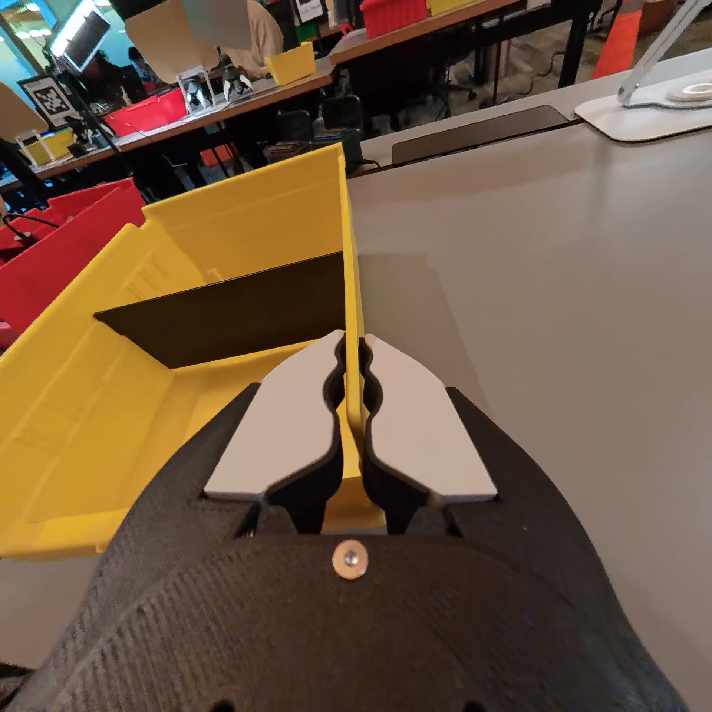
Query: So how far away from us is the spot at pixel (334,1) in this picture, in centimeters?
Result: The depth is 254.8 cm.
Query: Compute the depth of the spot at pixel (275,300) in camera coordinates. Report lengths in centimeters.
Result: Its depth is about 21.9 cm.
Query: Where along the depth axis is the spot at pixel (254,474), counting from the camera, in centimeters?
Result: Somewhere near 6.8 cm.
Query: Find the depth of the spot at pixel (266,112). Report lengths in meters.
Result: Roughly 1.554 m from the viewpoint.
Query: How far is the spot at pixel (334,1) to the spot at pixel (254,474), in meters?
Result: Somewhere around 3.936 m.
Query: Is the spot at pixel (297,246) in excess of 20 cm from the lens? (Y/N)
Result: Y.
